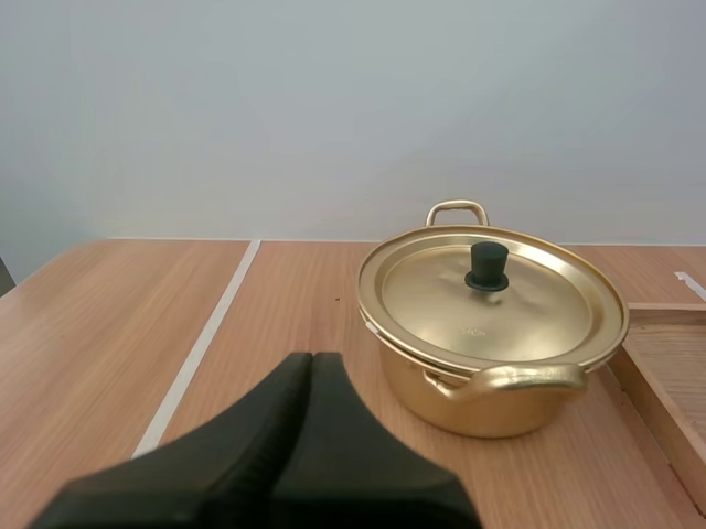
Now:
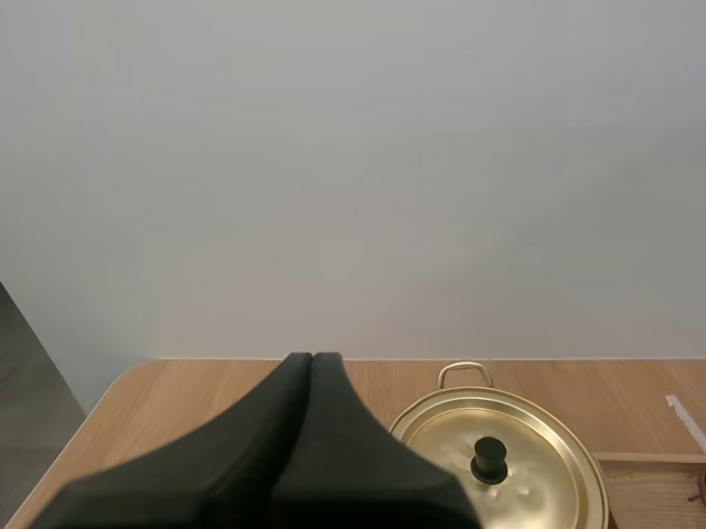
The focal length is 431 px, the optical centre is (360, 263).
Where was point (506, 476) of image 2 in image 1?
[508, 286]
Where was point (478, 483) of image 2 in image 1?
[473, 292]
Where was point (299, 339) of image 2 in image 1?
[270, 215]
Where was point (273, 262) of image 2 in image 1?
[242, 110]
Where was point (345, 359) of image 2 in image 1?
[322, 241]
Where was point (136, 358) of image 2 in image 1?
[85, 239]
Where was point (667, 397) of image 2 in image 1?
[677, 273]
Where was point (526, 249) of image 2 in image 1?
[527, 98]
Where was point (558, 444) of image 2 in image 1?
[566, 270]
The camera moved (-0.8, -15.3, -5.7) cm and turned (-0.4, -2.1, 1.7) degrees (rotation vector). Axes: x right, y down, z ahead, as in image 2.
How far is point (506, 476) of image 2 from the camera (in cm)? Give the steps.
Match in image 1: (508, 286)
Lens distortion: small
With the camera's turn undone = (508, 286) rotated by (0.4, 2.1, -1.7) degrees = (526, 279)
Shift in y = 279 - 476 = -197 px
Pixels from centre = 279 - 263 = 16 px
Depth = (focal length · move down - pixels from centre · move ahead) / shift = (431 · (-15.3) - 16 · (-5.7)) / (-197) = (-6594.3 - (-91.2)) / (-197) = -6503.1 / (-197) = 33.0 cm
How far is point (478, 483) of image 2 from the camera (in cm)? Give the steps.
Match in image 1: (473, 292)
Lens distortion: small
With the camera's turn undone = (473, 292) rotated by (0.4, 2.1, -1.7) degrees = (491, 286)
Shift in y = 286 - 483 = -197 px
Pixels from centre = 286 - 263 = 23 px
Depth = (focal length · move down - pixels from centre · move ahead) / shift = (431 · (-15.3) - 23 · (-5.7)) / (-197) = (-6594.3 - (-131.1)) / (-197) = -6463.2 / (-197) = 32.8 cm
